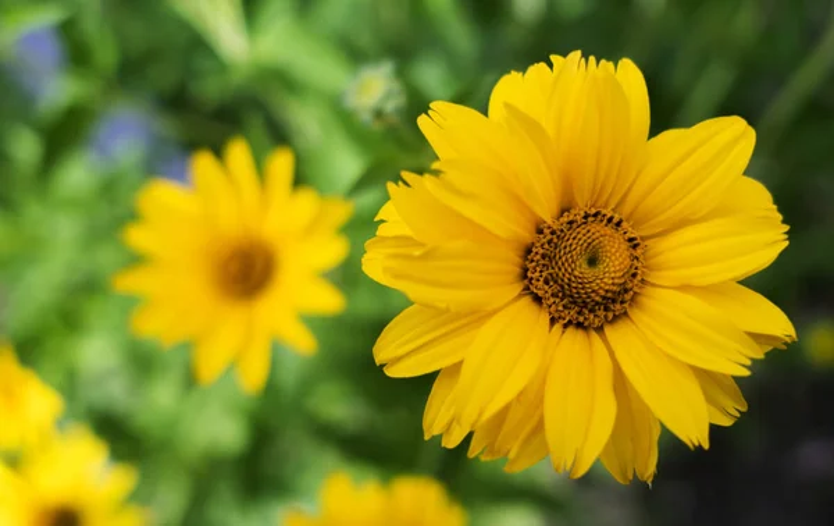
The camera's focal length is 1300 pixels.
the pollen disc florets at column 585, row 266 z-depth (centimeters):
21
the yellow petal at column 578, row 400 camera distance (centimeters):
19
distance from camera to the point at column 474, row 237 (centimeters):
20
the point at column 505, row 434 distance from lens (centimeters):
20
